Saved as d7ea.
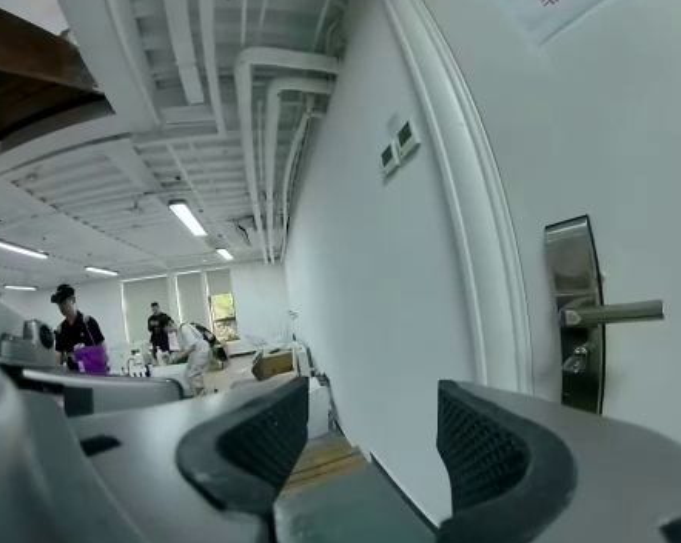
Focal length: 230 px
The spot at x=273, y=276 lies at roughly 4.74 m from the camera.
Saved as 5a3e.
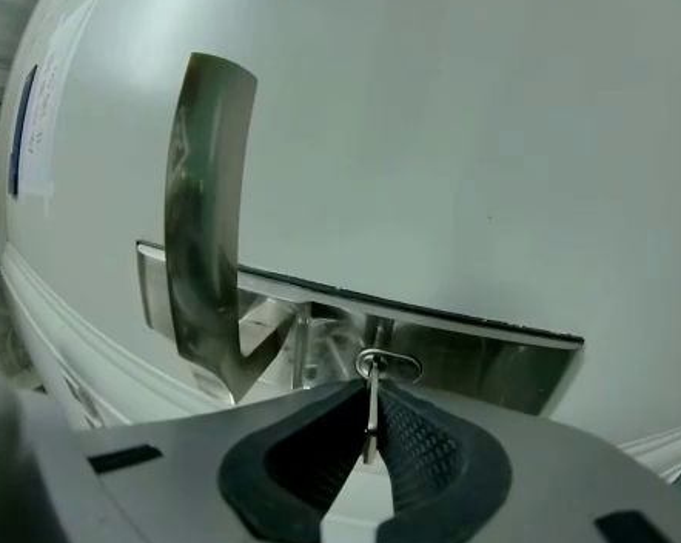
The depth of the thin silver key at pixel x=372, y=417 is 0.10 m.
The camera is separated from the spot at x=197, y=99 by 0.05 m.
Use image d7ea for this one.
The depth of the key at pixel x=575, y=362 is 0.22 m.
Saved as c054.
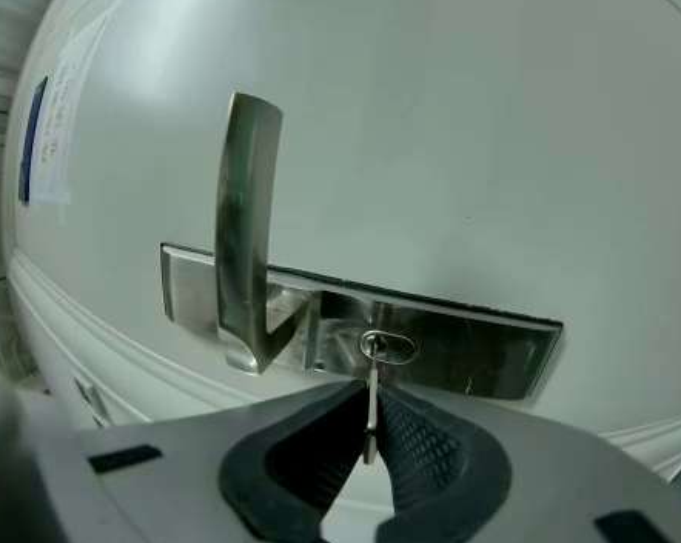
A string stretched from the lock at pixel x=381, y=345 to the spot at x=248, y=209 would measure 0.11 m.
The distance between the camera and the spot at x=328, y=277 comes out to 0.15 m.
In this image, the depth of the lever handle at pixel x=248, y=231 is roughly 0.10 m.
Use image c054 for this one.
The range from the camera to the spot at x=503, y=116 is 0.11 m.
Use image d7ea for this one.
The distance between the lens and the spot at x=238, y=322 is 4.28 m.
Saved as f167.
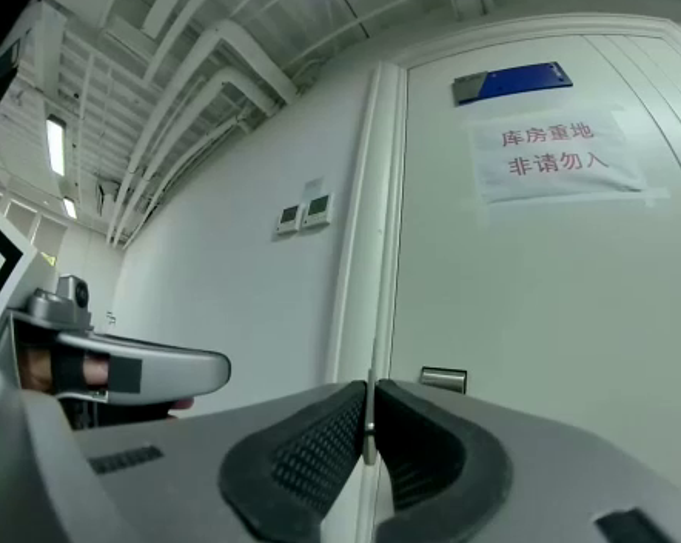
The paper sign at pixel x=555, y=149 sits 0.28 m from the camera.
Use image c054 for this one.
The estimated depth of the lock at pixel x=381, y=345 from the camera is 0.15 m.
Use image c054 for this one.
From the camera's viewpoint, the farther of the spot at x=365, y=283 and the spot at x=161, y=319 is the spot at x=161, y=319.
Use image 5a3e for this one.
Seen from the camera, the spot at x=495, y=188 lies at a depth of 0.10 m.
